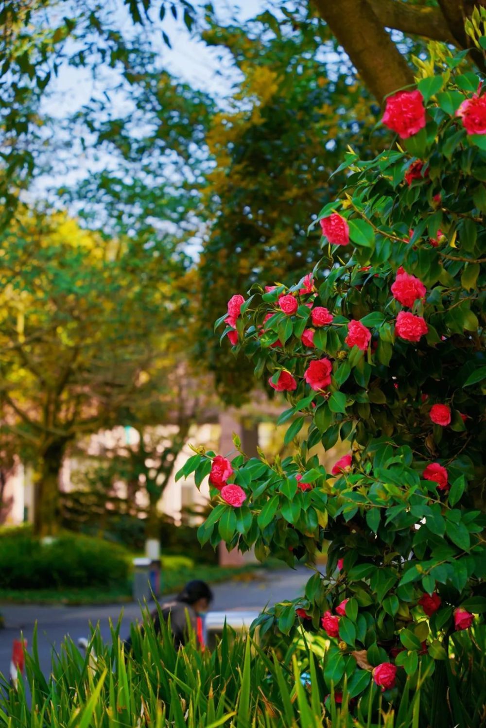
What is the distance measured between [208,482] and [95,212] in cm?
1147

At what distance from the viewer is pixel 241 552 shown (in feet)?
11.0

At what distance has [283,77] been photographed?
9.13 m

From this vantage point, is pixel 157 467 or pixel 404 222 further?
pixel 157 467

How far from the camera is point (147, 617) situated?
402cm

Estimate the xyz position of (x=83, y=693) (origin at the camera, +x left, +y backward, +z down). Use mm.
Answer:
(637, -3693, 1315)

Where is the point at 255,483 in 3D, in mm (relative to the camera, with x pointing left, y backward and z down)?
(-44, -3307, 428)

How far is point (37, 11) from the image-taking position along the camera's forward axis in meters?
7.62

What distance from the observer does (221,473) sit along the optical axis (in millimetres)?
3279

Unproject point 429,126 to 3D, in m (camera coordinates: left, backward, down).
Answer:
(-0.51, -2.53, -0.65)

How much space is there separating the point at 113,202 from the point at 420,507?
10246 mm

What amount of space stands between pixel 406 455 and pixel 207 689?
128cm

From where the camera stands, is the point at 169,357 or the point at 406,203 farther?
the point at 169,357

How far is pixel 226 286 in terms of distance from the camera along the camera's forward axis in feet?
30.9

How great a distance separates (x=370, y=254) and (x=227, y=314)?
878mm

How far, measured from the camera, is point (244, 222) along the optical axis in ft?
30.9

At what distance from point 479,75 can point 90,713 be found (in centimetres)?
245

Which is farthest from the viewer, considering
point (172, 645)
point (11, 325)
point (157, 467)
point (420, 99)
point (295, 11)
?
point (157, 467)

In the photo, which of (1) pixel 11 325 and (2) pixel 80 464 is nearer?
(1) pixel 11 325

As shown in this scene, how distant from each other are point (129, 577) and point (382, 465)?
64.1 ft

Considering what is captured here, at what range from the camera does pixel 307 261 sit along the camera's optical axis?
928 centimetres

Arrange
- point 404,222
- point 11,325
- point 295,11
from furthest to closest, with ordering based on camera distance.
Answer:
point 11,325 → point 295,11 → point 404,222

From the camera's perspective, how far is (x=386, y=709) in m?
3.44
